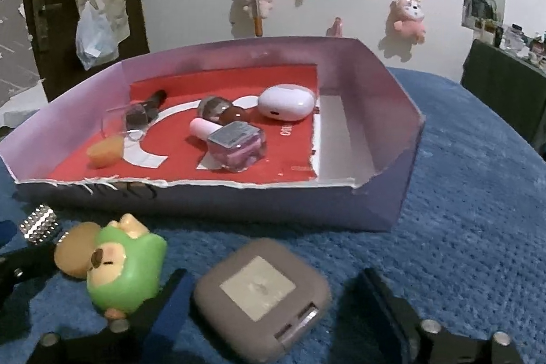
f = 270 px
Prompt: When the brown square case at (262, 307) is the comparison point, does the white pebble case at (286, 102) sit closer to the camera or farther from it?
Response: farther

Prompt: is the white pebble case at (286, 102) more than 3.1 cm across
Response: Yes

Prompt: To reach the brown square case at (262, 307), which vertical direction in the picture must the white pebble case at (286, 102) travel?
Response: down

